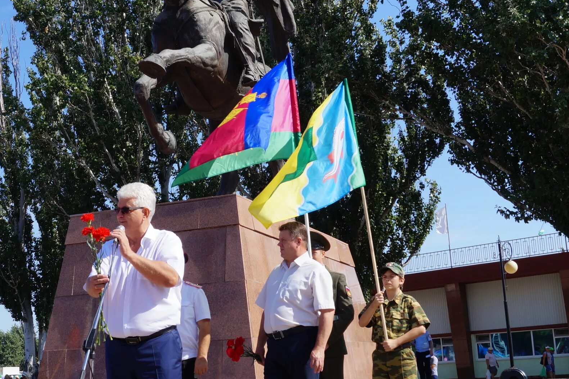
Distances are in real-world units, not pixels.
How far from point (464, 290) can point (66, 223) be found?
1883cm

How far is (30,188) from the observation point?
972 inches

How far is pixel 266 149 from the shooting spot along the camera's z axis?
6.32m

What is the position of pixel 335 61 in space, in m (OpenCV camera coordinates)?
(1.34, -3.38, 20.83)

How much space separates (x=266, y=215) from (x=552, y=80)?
15032 mm

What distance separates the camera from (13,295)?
84.7 feet

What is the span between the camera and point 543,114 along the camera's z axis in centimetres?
1910

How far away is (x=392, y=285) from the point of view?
20.8 ft

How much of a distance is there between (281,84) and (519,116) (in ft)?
48.1

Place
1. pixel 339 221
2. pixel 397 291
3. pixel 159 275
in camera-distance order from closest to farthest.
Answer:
pixel 159 275 < pixel 397 291 < pixel 339 221

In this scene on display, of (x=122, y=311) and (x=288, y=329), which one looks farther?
(x=288, y=329)

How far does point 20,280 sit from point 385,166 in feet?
41.8

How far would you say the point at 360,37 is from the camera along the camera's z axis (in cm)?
2170

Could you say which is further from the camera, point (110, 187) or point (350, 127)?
point (110, 187)

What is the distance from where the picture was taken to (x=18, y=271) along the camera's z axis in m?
25.3

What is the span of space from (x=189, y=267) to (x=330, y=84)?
14.3 metres

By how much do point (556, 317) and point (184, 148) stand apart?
61.0ft

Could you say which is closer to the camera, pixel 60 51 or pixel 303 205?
pixel 303 205

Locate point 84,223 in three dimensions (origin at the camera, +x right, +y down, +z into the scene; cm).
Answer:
(-194, 33, 740)

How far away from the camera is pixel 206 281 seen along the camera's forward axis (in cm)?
729

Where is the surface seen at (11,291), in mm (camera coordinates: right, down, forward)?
(-9360, 3487, 25807)

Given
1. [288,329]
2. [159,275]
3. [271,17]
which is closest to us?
[159,275]

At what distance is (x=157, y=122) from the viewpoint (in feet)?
26.4
